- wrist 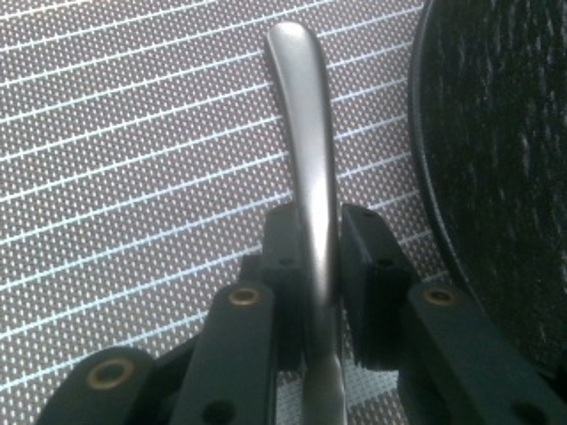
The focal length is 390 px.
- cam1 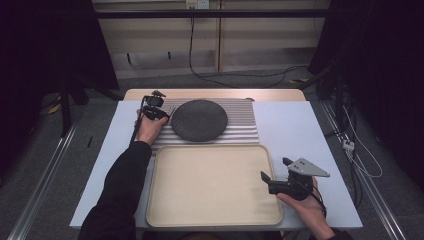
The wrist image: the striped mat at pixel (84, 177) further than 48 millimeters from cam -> yes
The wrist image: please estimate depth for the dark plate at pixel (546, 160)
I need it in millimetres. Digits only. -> 111
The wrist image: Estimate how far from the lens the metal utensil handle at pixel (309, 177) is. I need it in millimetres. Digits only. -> 101
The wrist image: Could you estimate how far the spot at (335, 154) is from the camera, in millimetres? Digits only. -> 110
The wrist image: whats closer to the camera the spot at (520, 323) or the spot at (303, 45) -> spot at (520, 323)
